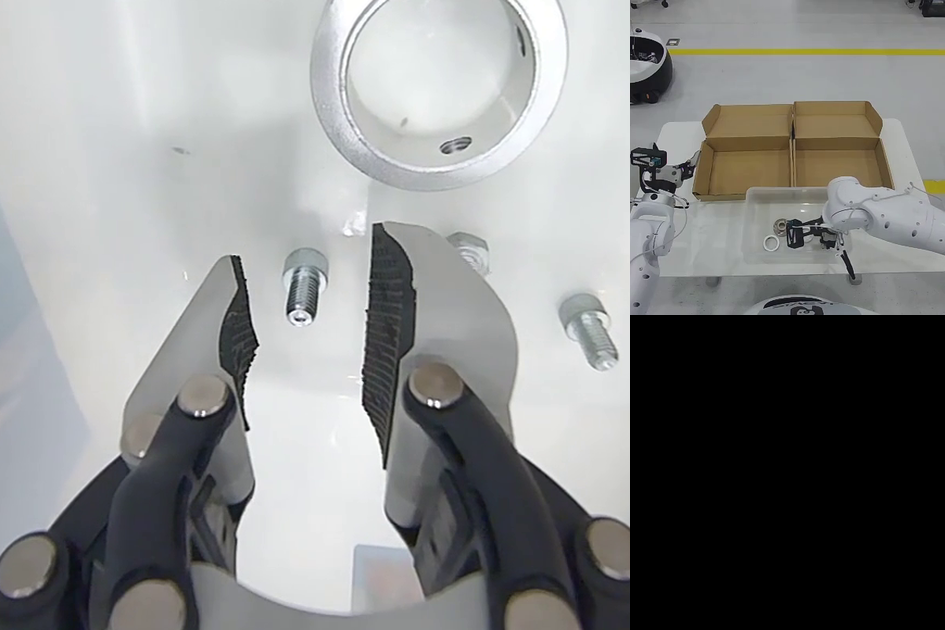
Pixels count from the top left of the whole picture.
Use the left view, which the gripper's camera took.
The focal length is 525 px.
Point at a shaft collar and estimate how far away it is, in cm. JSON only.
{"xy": [437, 56], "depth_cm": 11.2}
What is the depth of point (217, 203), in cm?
13.8
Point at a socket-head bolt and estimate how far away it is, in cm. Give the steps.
Position in the image: (299, 286)
Opposite edges: (304, 248), (304, 326)
Size in pixels = 326 − 248 = 78 px
Actual size ≈ 2.2 cm
Distance = focal length × actual size ÷ size in pixels = 525 × 2.2 ÷ 78 = 14.8 cm
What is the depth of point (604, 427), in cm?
18.1
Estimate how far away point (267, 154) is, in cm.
12.9
